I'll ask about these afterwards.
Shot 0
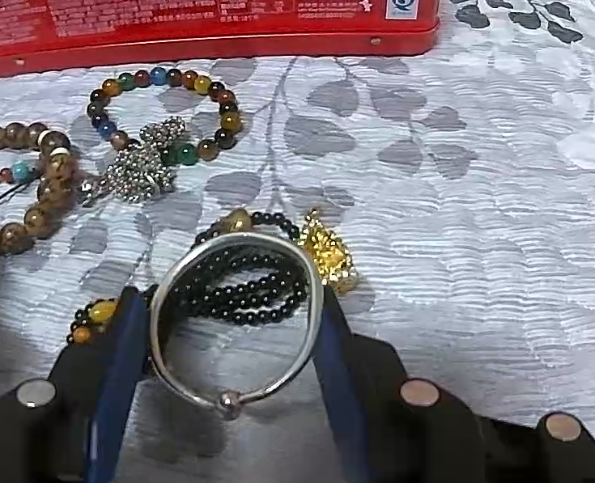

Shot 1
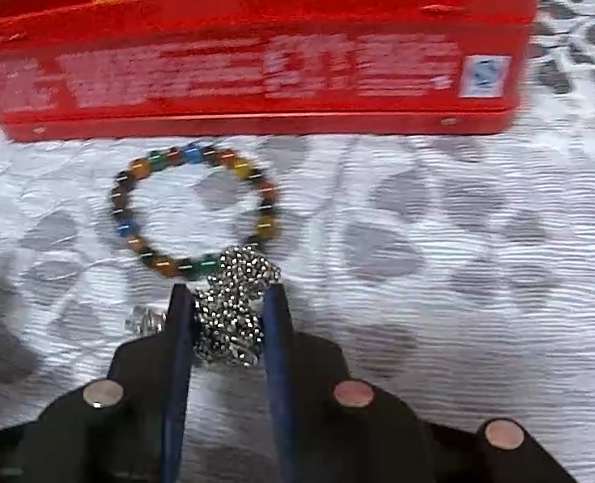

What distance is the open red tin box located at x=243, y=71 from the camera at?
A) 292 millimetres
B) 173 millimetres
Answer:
B)
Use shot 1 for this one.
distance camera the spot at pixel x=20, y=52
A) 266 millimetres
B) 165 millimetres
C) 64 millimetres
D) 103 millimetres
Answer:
B)
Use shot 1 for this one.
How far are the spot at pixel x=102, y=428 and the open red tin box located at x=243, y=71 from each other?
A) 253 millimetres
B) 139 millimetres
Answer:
B)
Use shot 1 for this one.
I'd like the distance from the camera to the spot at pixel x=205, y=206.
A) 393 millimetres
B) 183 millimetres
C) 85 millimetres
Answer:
B)
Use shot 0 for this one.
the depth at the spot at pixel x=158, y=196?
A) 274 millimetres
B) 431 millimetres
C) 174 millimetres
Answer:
C)
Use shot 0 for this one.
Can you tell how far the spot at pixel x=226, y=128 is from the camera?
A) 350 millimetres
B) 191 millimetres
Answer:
B)
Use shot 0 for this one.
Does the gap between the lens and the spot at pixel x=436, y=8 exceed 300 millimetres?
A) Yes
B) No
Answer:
B)
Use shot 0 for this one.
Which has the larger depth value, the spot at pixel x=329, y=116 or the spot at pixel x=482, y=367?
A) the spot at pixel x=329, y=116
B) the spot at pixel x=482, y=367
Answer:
A)
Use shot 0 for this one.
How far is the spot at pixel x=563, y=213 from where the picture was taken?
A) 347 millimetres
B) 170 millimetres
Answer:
B)
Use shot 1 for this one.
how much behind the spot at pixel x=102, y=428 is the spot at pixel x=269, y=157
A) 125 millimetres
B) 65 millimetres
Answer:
A)
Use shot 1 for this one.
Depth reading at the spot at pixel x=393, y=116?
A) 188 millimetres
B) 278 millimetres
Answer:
A)
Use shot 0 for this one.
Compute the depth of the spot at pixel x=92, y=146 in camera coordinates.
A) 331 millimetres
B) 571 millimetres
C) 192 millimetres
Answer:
C)
